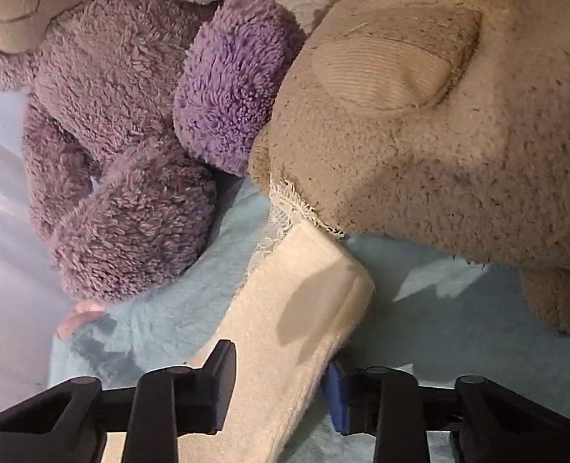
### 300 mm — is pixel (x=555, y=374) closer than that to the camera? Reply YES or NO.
YES

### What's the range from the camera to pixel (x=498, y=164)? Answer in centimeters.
8.3 cm

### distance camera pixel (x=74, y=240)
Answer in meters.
0.231 m

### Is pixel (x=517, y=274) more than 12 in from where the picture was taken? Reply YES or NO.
NO

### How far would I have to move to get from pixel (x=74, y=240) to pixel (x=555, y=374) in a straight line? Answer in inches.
9.5 in

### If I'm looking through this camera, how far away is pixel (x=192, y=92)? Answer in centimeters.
23.2 cm

